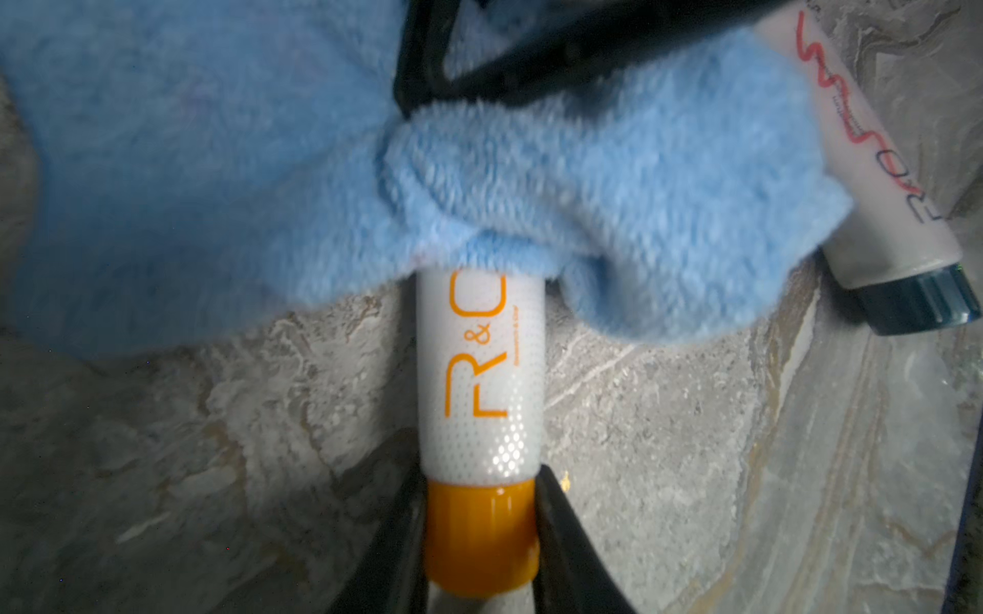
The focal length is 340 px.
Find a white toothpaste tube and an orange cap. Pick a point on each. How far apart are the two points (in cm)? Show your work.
White toothpaste tube: at (479, 312), depth ≈ 8.4 cm
Orange cap: at (483, 540), depth ≈ 7.5 cm
Offset in the image plane ≈ 4.6 cm
Depth offset = 8.4 - 7.5 = 0.9 cm
Total distance = √(offset in the image plane² + depth offset²) = √(4.6² + 0.9²) = 4.7 cm
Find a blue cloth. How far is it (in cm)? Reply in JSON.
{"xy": [182, 107], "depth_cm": 8.1}
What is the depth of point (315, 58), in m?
0.09
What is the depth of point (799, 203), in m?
0.06
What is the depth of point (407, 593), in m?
0.07
